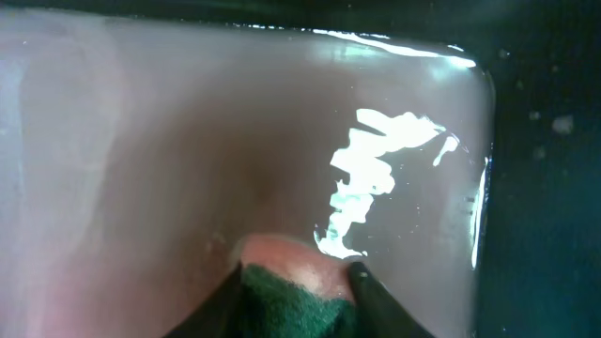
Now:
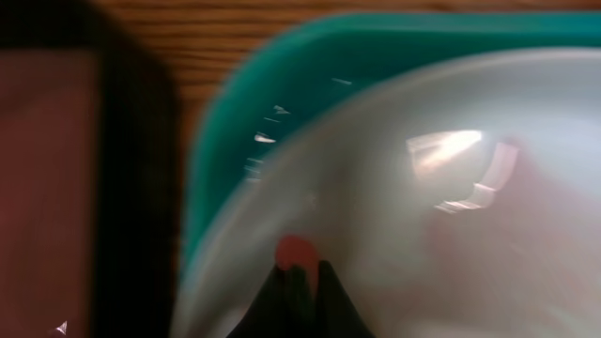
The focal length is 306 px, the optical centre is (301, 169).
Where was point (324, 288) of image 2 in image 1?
on the gripper
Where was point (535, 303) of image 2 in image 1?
out of view
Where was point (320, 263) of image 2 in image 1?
on the gripper
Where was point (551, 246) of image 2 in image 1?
out of view
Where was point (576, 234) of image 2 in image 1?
out of view
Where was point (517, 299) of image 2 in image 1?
out of view
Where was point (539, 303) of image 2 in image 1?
out of view
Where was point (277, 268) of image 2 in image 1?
on the gripper
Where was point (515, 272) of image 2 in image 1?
out of view
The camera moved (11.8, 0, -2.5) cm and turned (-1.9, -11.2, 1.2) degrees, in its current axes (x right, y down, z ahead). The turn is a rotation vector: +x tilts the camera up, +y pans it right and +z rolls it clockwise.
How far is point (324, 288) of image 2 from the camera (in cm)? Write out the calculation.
Same point in image 1: it moves with the camera, so can't triangulate
Depth ≈ 7.4 cm
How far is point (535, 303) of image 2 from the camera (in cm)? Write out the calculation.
Same point in image 1: out of view, so can't triangulate
Depth ≈ 8.6 cm
